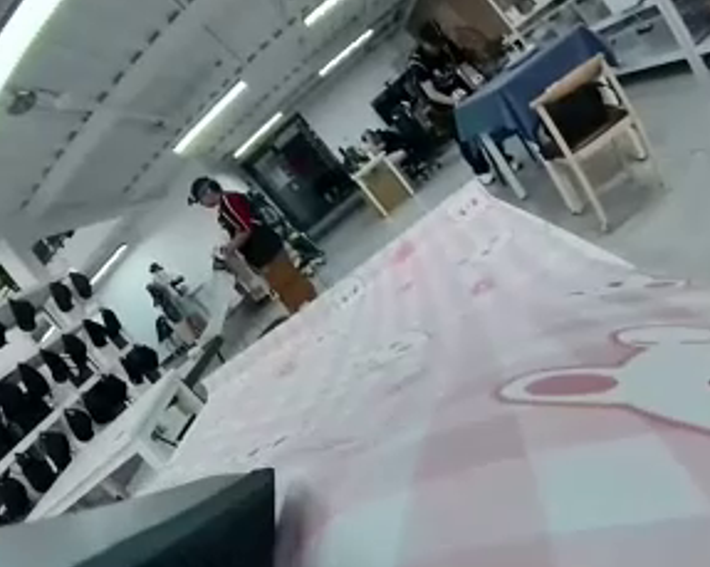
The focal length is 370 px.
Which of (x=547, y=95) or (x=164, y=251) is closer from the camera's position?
(x=547, y=95)

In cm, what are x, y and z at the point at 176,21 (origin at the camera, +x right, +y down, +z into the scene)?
(-139.4, -220.4, 250.2)

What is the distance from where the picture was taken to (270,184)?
546.0 cm

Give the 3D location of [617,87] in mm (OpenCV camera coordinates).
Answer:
(1098, -793, 1322)

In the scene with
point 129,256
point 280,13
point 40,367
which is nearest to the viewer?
point 40,367

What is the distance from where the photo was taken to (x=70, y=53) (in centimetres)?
190.2

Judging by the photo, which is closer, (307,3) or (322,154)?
(307,3)

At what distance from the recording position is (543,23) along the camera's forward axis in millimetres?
3070

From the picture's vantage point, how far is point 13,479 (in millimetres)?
1275

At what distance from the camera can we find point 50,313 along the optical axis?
2342 millimetres

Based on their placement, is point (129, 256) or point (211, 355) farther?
point (129, 256)

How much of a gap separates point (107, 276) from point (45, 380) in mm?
3765

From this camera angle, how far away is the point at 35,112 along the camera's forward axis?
6.787ft

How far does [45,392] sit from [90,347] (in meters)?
0.606

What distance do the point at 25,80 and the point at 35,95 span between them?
1.758 ft

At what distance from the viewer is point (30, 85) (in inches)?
71.74

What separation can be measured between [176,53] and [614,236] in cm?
367.4

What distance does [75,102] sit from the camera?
84.16 inches

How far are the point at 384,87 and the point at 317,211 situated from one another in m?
2.170

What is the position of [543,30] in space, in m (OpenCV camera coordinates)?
(1.895, -2.428, 3.151)

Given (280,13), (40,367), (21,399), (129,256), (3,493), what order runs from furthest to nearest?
(129,256) → (280,13) → (40,367) → (21,399) → (3,493)

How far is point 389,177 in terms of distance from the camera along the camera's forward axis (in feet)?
17.051

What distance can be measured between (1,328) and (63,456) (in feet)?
2.996
